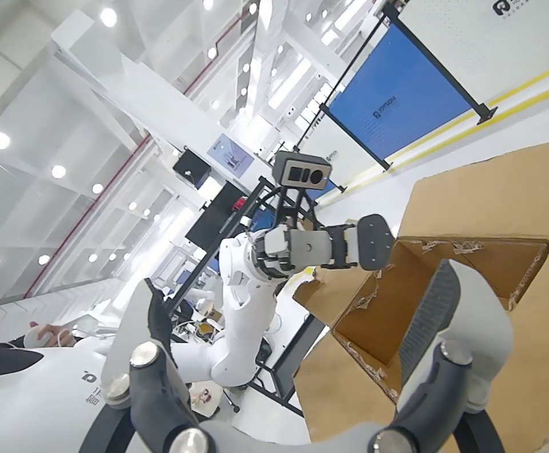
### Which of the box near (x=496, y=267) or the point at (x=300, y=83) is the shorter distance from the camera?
the box near (x=496, y=267)

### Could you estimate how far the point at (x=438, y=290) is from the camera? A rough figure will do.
9 cm

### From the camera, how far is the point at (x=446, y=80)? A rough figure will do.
220 cm

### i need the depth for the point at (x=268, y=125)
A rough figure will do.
682 cm

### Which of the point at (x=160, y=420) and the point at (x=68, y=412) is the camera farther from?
the point at (x=68, y=412)

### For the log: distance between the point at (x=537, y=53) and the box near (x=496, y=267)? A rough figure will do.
221 cm

